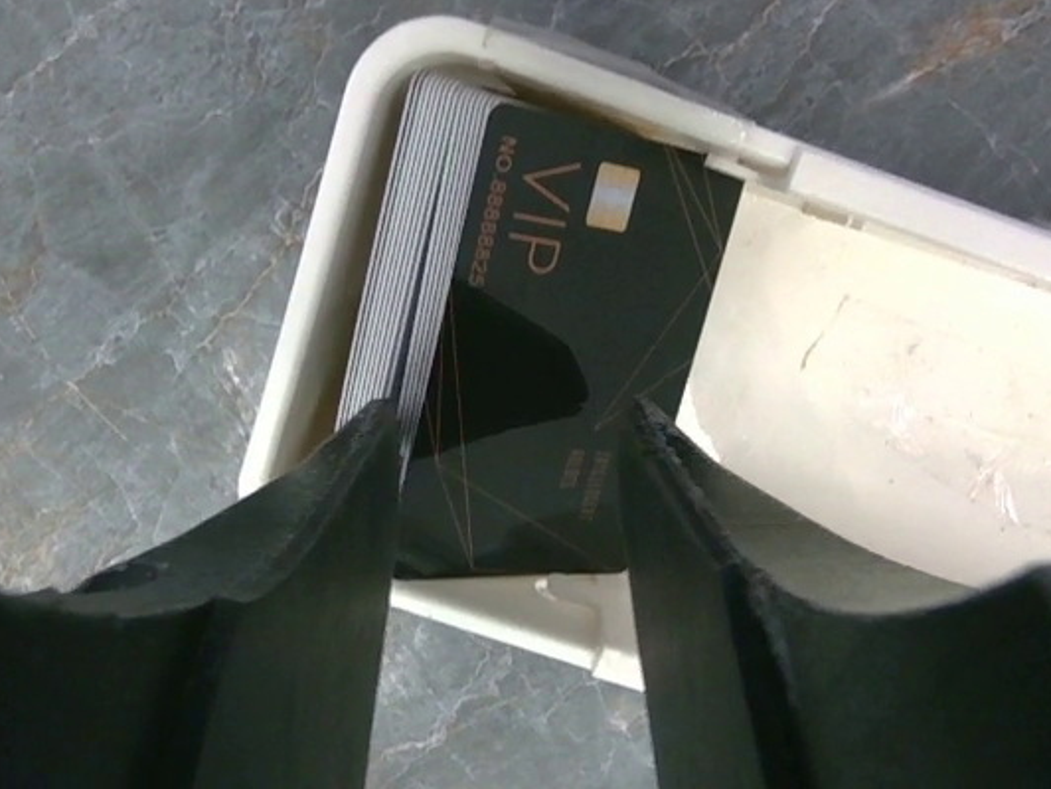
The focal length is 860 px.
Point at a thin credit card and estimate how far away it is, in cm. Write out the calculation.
Pixel: (599, 206)
Edge pixels: (518, 572), (619, 128)
Apparent span = √((619 − 518)² + (572 − 128)²) = 455 px
True span ≈ 8.1 cm
Depth = focal length × true span ÷ apparent span = 860 × 8.1 ÷ 455 = 15.3 cm
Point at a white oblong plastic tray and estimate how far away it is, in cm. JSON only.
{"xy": [919, 305], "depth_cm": 19.4}
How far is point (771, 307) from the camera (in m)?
0.196
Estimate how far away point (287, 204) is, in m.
0.200
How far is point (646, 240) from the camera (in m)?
0.147
